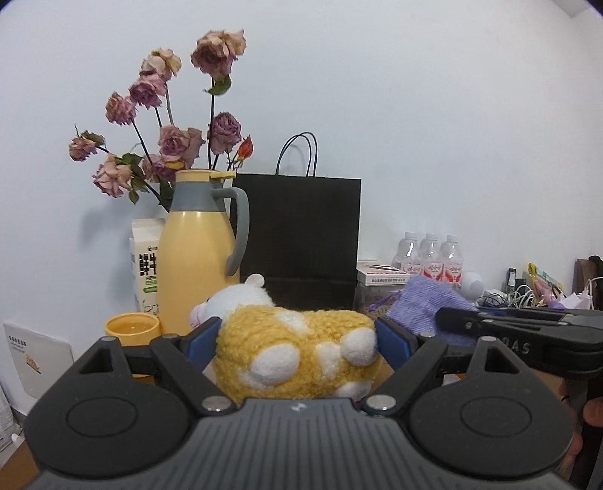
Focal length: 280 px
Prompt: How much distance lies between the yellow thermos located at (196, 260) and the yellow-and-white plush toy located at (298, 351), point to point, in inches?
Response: 12 inches.

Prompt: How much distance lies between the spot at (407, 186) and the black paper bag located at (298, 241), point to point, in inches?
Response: 13 inches.

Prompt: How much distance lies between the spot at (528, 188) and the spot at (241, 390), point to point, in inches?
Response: 40 inches.

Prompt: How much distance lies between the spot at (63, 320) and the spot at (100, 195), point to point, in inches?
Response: 16 inches.

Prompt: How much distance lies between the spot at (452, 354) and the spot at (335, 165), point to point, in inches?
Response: 24 inches.

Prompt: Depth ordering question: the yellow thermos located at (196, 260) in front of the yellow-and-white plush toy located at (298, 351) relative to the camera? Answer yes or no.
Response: No.

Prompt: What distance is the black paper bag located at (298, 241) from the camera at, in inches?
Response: 21 inches.

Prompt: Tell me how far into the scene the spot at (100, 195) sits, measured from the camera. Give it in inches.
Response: 24 inches.

